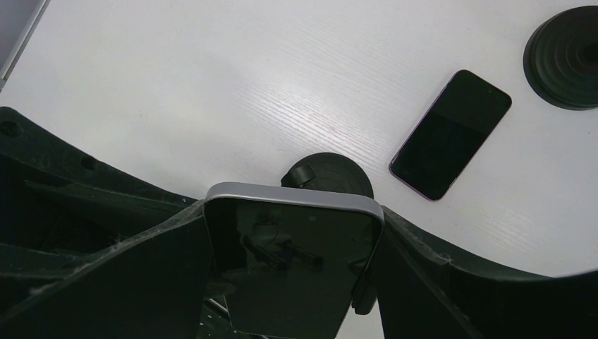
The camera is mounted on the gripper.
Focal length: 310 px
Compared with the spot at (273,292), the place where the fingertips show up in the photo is higher.
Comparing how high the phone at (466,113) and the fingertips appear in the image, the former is higher.
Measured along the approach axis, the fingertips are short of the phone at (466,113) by 18.9cm.
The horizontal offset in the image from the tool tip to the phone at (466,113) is 19.6cm right.
